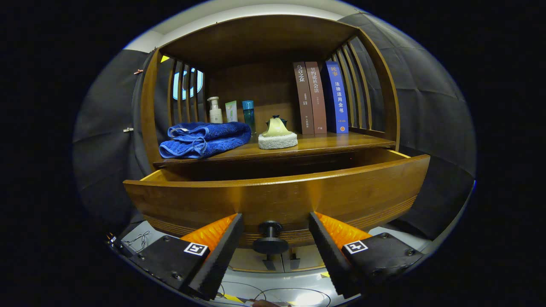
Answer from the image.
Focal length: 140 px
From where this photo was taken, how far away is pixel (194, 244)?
about 6.3 cm

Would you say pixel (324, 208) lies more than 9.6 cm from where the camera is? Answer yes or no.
yes

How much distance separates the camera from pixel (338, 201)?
about 13.3 cm

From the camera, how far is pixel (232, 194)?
about 12.9 cm

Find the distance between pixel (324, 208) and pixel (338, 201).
about 1.8 cm

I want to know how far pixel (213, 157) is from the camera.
about 22.6 cm

